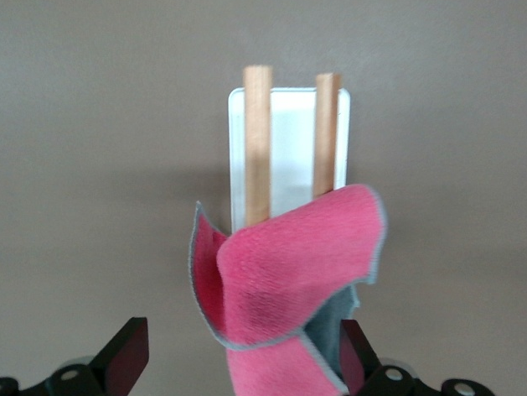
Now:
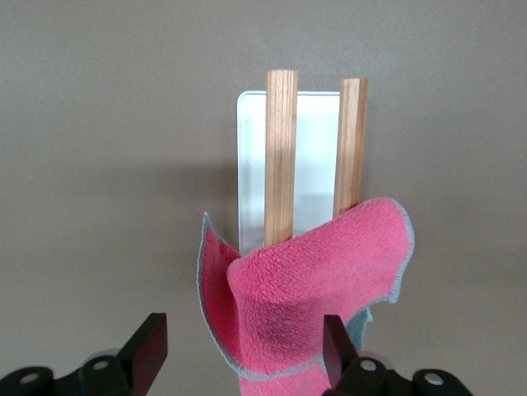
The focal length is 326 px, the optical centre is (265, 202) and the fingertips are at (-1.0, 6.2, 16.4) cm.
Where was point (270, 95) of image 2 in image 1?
[246, 89]
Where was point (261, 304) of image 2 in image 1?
[241, 279]
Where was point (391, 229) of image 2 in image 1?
[363, 212]
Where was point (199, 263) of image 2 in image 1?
[191, 248]
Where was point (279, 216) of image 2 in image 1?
[257, 199]
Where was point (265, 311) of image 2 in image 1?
[245, 286]
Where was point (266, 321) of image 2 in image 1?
[246, 295]
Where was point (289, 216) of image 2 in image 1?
[266, 199]
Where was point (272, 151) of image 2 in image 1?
[249, 140]
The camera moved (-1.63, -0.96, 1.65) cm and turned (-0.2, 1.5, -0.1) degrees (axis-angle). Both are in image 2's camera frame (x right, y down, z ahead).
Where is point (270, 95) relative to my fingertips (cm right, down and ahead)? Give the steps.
In image 1: (246, 89)
Lens distortion: small
Corrected for the turn = (246, 89) rotated by (0.2, -1.5, 0.1) degrees = (238, 87)
Disparity in x = 238 − 270 = -32 px
Pixels from centre = 238 − 265 = -27 px
Depth = (focal length × move right − pixels from centre × move ahead) / disparity = (326 × (-1.63) − (-27) × 1.65) / (-32) = (-531.38 − (-44.55)) / (-32) = -486.83 / (-32) = 15.2 cm
Right of the camera = (x − centre x) × depth / focal length = (270 − 265) × 15.2 / 326 = 0.2 cm
Down from the camera = (y − centre y) × depth / focal length = (95 − 202) × 15.2 / 326 = -5.0 cm
From the fingertips = (right, down, depth) − fingertips = (0.2, -5.0, 15.2) − (-1.0, 6.2, 16.4) = (1.2, -11.2, -1.2) cm
Between the fingers? no
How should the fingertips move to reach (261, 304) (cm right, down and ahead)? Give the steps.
In image 1: (241, 279)
Lens distortion: small
Corrected for the turn = (241, 279) rotated by (0.2, -1.5, 0.1) degrees = (232, 278)
Disparity in x = 232 − 261 = -29 px
Pixels from centre = 232 − 265 = -33 px
Depth = (focal length × move right − pixels from centre × move ahead) / disparity = (326 × (-1.63) − (-33) × 1.65) / (-29) = (-531.38 − (-54.45)) / (-29) = -476.93 / (-29) = 16.4 cm
Right of the camera = (x − centre x) × depth / focal length = (261 − 265) × 16.4 / 326 = -0.2 cm
Down from the camera = (y − centre y) × depth / focal length = (304 − 202) × 16.4 / 326 = 5.1 cm
From the fingertips = (right, down, depth) − fingertips = (-0.2, 5.1, 16.4) − (-1.0, 6.2, 16.4) = (0.8, -1.1, 0.0) cm
Between the fingers? maybe
